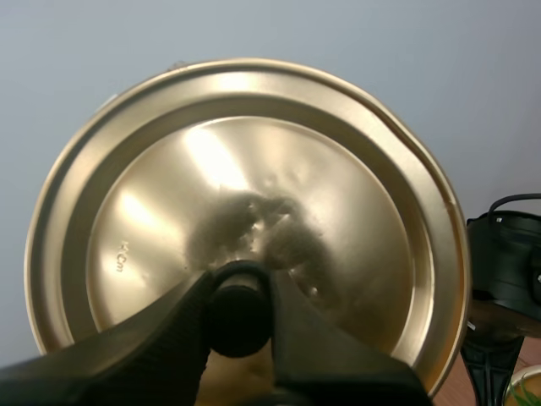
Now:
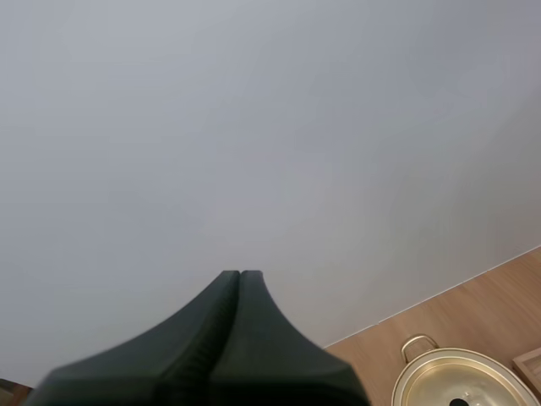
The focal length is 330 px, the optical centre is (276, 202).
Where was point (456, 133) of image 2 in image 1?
[478, 155]
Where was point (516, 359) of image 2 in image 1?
out of view
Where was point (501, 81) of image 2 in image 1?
[507, 100]
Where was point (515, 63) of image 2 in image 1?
[515, 82]
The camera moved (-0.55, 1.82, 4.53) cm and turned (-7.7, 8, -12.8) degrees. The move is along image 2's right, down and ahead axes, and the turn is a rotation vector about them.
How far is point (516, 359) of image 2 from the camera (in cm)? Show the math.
Same point in image 1: out of view, so can't triangulate
Depth by eye ~ 46.0 cm
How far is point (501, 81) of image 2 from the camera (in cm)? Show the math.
Same point in image 1: (507, 100)
Lens distortion: small
With the camera's turn undone = (507, 100) rotated by (7.7, -8, 12.8) degrees = (472, 108)
Shift in x = 472 - 501 = -29 px
Pixels from centre = 472 - 276 = 196 px
Depth = (focal length * move right - pixels from centre * move ahead) / shift = (330 * (-0.55) - 196 * 4.53) / (-29) = (-181.5 - 887.88) / (-29) = -1069.38 / (-29) = 36.9 cm
